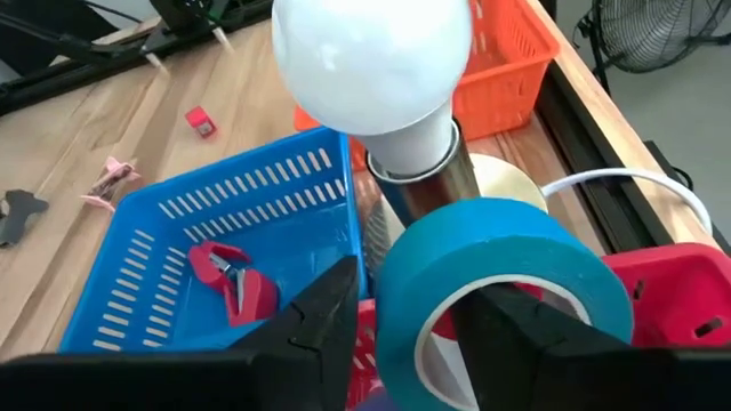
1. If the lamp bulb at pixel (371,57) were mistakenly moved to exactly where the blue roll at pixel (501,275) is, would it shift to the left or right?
right
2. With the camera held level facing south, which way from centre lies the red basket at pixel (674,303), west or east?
west
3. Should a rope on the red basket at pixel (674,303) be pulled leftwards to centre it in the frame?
yes
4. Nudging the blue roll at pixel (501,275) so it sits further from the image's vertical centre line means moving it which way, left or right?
right
